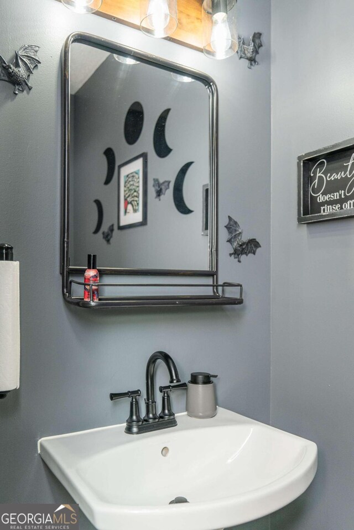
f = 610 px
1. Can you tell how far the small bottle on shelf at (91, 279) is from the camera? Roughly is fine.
152 cm.
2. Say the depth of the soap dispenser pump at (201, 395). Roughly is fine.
168 cm.
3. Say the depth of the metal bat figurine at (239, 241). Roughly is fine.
184 cm.
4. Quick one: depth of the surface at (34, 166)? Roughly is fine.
152 cm.
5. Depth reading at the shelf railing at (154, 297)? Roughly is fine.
163 cm.
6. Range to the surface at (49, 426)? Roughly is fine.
152 cm.
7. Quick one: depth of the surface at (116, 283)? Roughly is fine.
159 cm.
